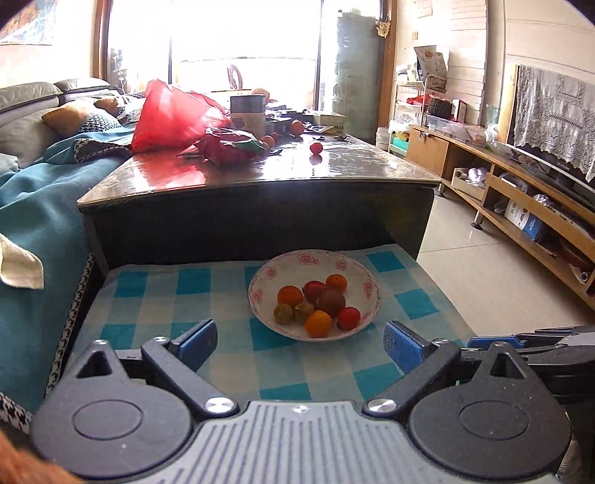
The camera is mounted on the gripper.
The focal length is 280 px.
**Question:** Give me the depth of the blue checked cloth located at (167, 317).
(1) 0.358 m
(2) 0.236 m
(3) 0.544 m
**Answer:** (1)

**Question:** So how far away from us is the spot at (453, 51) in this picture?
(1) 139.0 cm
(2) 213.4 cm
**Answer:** (1)

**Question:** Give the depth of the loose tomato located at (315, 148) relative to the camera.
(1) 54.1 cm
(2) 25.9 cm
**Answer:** (1)

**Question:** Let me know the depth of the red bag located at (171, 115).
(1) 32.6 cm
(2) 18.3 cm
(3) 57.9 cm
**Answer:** (3)

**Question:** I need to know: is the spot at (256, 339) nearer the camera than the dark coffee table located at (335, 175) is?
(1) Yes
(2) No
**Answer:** (1)

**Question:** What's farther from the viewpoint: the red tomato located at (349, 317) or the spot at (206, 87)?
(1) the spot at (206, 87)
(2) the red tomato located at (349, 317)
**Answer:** (1)

